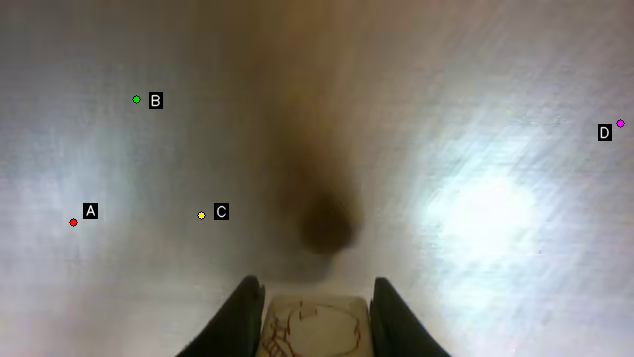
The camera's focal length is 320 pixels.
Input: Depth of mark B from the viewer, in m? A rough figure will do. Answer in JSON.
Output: {"estimate_m": 0.08}
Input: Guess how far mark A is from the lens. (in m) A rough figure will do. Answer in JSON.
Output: {"estimate_m": 0.11}
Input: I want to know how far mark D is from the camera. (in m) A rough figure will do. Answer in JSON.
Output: {"estimate_m": 0.08}
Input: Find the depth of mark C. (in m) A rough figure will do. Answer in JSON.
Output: {"estimate_m": 0.10}
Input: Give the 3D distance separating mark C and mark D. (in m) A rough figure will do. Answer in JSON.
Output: {"estimate_m": 0.11}
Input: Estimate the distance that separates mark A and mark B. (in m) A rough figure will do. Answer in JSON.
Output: {"estimate_m": 0.06}
